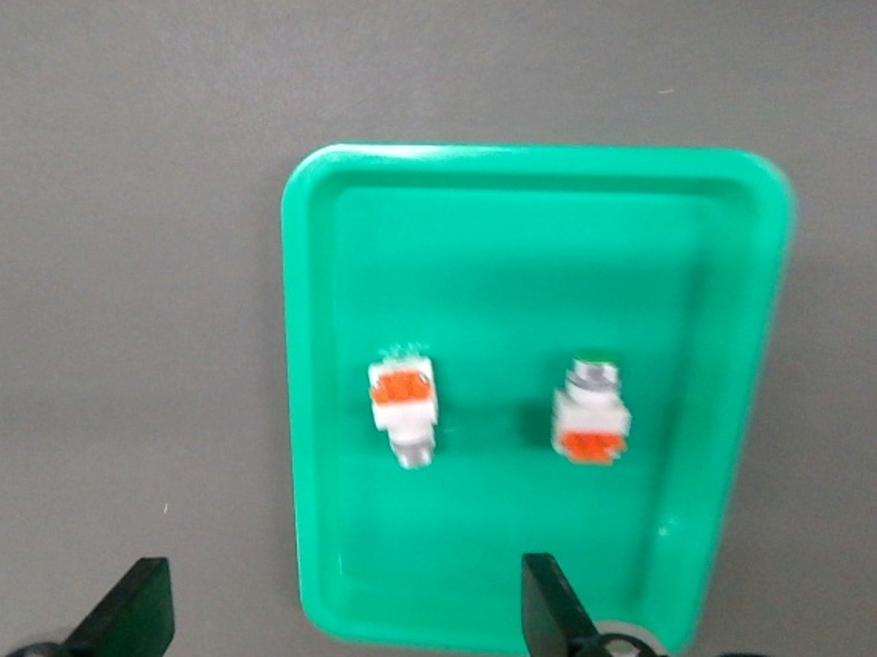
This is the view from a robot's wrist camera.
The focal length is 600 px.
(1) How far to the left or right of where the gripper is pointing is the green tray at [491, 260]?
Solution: Probably 7.1 cm to the right.
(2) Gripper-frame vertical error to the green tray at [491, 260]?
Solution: About 10.8 cm up.
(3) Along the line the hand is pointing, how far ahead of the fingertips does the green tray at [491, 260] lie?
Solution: Close to 19.6 cm.
